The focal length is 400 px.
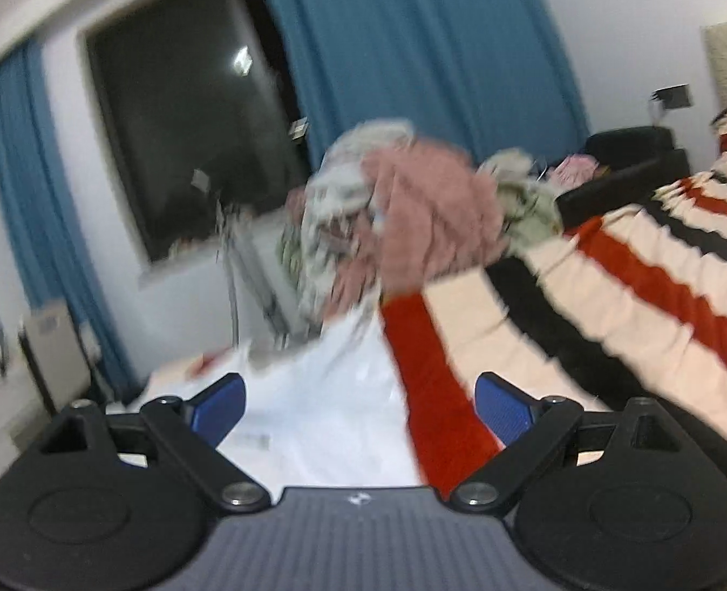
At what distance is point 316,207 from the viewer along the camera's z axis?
4.373 feet

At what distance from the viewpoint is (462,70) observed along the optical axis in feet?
5.263

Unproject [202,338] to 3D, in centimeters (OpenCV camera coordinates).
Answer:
(-79.9, 21.9, 187.3)

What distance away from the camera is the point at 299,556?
0.045 m

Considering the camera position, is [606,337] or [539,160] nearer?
[606,337]

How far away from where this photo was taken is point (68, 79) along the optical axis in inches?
57.69

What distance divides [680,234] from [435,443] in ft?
1.912

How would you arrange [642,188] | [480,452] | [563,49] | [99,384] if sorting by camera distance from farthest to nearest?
1. [563,49]
2. [99,384]
3. [642,188]
4. [480,452]

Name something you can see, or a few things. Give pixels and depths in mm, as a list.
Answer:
- bed (652, 299): 453 mm

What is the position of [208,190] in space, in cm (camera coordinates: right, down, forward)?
(-59.5, -39.8, 141.8)

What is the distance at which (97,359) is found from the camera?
1653 mm

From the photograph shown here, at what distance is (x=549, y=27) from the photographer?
1.532 metres

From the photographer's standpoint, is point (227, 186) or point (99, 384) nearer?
point (99, 384)

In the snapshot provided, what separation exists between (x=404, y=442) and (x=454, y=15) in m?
1.887

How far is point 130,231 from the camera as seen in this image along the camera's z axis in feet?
5.669

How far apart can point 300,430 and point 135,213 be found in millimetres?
1794

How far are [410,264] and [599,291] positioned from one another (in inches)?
26.79

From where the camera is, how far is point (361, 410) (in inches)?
18.76
